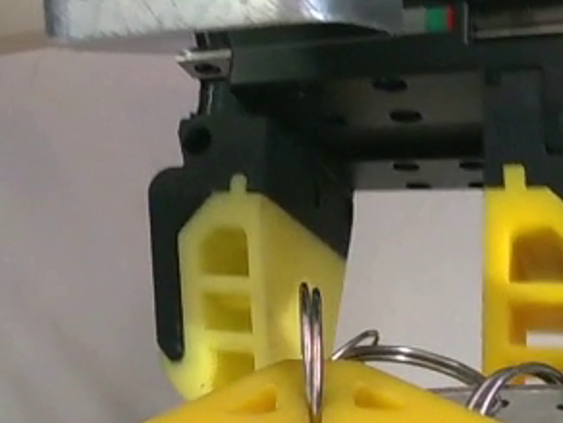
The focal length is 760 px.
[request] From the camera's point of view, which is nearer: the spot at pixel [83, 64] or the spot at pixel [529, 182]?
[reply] The spot at pixel [529, 182] is closer to the camera.
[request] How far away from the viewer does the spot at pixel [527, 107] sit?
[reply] I'd say 129 mm.
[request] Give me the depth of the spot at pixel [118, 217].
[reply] The camera is 507 mm from the spot at pixel [118, 217].
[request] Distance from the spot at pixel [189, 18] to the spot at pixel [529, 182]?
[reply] Best guess: 69 mm.
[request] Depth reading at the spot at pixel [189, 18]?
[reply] The camera is 88 mm from the spot at pixel [189, 18].
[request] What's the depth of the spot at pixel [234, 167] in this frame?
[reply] About 151 mm from the camera.
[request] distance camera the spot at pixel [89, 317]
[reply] The camera is 448 mm from the spot at pixel [89, 317].
